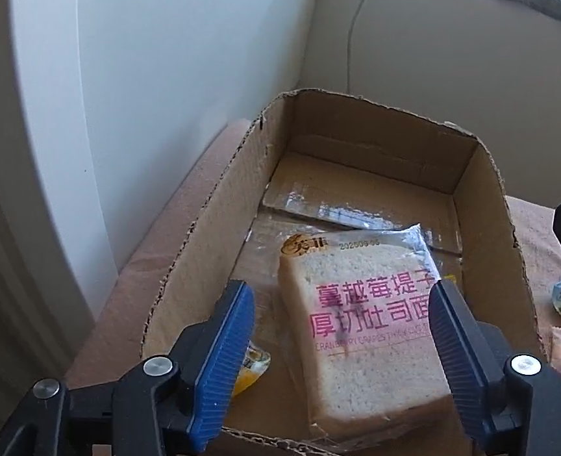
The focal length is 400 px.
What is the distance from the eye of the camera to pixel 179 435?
6.9 centimetres

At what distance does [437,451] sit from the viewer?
0.169 m

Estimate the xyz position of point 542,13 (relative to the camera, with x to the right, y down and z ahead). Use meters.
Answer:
(0.457, -0.378, 0.519)

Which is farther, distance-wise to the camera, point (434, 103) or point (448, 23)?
point (434, 103)

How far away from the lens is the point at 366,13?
618 millimetres

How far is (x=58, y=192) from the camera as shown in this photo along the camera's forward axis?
14.7cm

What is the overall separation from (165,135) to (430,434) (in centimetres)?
23.7

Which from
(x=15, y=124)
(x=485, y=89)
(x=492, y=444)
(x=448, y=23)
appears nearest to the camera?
(x=492, y=444)

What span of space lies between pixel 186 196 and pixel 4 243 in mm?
150

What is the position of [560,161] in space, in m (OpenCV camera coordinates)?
(0.587, -0.130, 0.685)

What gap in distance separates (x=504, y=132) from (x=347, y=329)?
0.688m

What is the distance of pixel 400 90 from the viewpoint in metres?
0.689

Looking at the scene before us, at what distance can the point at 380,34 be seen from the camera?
0.634m

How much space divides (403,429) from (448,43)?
0.660 metres

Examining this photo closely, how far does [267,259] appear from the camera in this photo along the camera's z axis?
25.3cm

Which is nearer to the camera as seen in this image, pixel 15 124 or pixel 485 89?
pixel 15 124

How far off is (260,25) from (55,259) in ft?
1.060

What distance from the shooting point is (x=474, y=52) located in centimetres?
60.5

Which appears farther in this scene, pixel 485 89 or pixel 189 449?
pixel 485 89

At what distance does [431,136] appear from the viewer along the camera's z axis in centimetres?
29.8

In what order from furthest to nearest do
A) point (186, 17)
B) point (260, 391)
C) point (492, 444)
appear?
point (186, 17) → point (260, 391) → point (492, 444)

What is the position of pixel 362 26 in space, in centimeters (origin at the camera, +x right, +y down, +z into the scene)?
(13.9, -35.6, 63.4)
